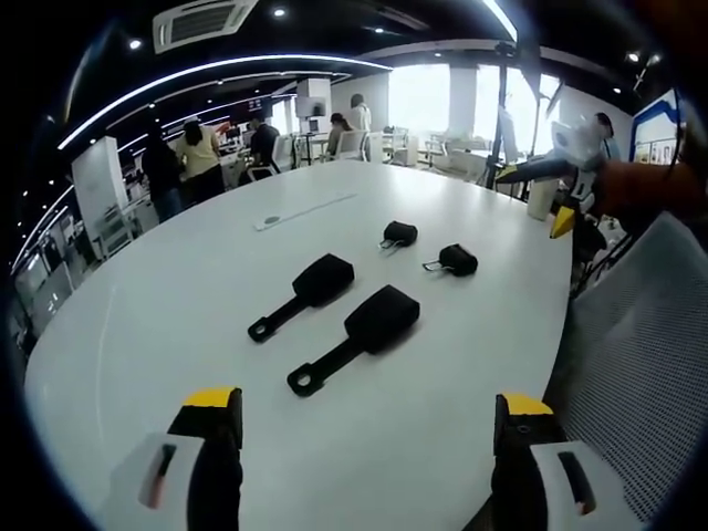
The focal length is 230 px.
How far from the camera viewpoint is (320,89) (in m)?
4.329

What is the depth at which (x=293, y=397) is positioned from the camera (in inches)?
7.58

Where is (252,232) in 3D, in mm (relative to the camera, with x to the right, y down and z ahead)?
(-247, -110, 458)

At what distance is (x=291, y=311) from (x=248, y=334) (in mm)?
61

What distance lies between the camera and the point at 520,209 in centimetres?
59.8

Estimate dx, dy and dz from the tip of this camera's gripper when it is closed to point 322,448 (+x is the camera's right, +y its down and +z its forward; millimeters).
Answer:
(-40, 78, 41)

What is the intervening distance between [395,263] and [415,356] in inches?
6.49

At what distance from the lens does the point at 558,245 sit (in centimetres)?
42.0

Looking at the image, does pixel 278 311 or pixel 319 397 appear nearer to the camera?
pixel 319 397

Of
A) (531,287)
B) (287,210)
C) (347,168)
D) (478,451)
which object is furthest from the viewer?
(347,168)

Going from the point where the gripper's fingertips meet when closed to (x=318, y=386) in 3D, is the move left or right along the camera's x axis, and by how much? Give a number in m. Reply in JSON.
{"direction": "left", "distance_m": 0.049}

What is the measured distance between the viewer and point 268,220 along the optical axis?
0.503m

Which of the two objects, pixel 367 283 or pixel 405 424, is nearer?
pixel 405 424

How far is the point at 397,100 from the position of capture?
4078 mm

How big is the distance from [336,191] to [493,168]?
73.8cm

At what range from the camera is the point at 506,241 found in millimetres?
419

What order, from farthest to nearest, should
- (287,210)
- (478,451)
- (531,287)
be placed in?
(287,210)
(531,287)
(478,451)

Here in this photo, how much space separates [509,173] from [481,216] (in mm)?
252

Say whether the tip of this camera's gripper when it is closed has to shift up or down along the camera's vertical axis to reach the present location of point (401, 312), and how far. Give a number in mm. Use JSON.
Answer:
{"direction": "up", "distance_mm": 28}

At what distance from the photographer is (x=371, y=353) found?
0.767 feet

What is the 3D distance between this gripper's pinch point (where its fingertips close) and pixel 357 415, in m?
0.088

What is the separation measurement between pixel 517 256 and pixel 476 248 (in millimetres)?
87

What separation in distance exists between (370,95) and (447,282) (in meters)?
6.109

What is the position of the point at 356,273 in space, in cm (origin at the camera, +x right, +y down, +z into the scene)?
(-1.4, -1.4, 33.7)

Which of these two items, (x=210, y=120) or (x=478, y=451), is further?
(x=210, y=120)

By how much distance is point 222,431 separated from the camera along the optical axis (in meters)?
0.061

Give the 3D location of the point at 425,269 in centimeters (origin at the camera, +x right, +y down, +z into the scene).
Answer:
(8.9, -2.1, 34.4)
